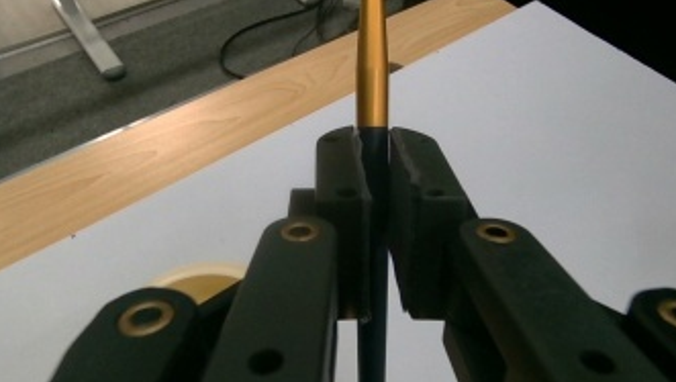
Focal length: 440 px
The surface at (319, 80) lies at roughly 48.9 cm from the camera.
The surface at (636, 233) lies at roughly 36.6 cm from the camera.
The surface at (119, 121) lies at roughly 136.6 cm from the camera.
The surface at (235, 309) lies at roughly 6.2 cm from the camera.
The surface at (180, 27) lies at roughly 167.7 cm from the camera.
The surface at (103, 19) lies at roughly 166.0 cm from the camera.
